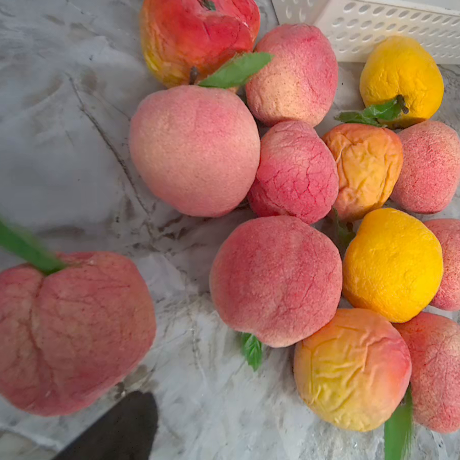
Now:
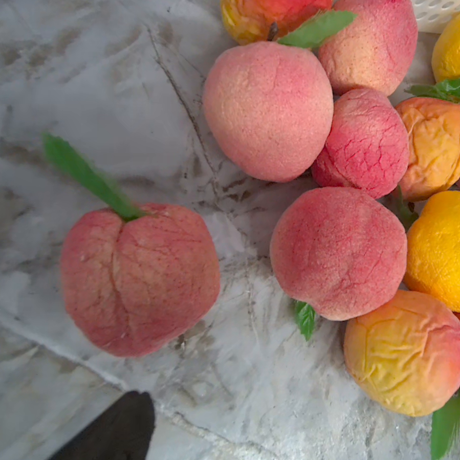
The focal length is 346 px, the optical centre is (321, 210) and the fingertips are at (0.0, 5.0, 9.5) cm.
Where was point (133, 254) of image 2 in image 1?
[54, 308]
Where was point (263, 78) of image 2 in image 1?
[183, 120]
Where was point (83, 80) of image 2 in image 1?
out of view
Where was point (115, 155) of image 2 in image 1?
[39, 206]
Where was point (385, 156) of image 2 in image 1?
[313, 183]
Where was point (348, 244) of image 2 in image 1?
[280, 272]
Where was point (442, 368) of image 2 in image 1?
[383, 379]
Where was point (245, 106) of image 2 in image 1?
[168, 148]
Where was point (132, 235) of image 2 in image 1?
[53, 288]
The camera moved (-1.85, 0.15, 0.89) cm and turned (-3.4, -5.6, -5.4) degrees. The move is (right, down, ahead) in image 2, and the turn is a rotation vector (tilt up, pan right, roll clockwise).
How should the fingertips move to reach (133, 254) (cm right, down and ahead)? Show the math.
Match in image 1: (54, 308)
Lens distortion: small
Without the rotation = (54, 308) rotated by (3.4, 5.6, 5.4) degrees = (101, 259)
Disparity in x = 101 − 133 = -32 px
Pixels from centre = 101 − 321 = -220 px
Depth = (focal length × move right − pixels from centre × move ahead) / disparity = (346 × (-1.85) − (-220) × 0.89) / (-32) = (-640.1 − (-195.8)) / (-32) = -444.3 / (-32) = 13.9 cm
Right of the camera = (x − centre x) × depth / focal length = (133 − 321) × 13.9 / 346 = -7.6 cm
Down from the camera = (y − centre y) × depth / focal length = (254 − 210) × 13.9 / 346 = 1.8 cm
Offset = (right, down, depth) − fingertips = (-7.6, 1.8, 13.9) − (0.0, 5.0, 9.5) = (-7.6, -3.2, 4.4) cm
Between the fingers? no
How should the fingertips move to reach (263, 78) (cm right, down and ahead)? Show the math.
Match in image 1: (183, 120)
Lens distortion: small
Without the rotation = (183, 120) rotated by (3.4, 5.6, 5.4) degrees = (228, 90)
Disparity in x = 228 − 263 = -35 px
Pixels from centre = 228 − 321 = -93 px
Depth = (focal length × move right − pixels from centre × move ahead) / disparity = (346 × (-1.85) − (-93) × 0.89) / (-35) = (-640.1 − (-82.77)) / (-35) = -557.33 / (-35) = 15.9 cm
Right of the camera ≈ -2.7 cm
Down from the camera ≈ -5.7 cm
Offset = (right, down, depth) − fingertips = (-2.7, -5.7, 15.9) − (0.0, 5.0, 9.5) = (-2.7, -10.7, 6.4) cm
Between the fingers? no
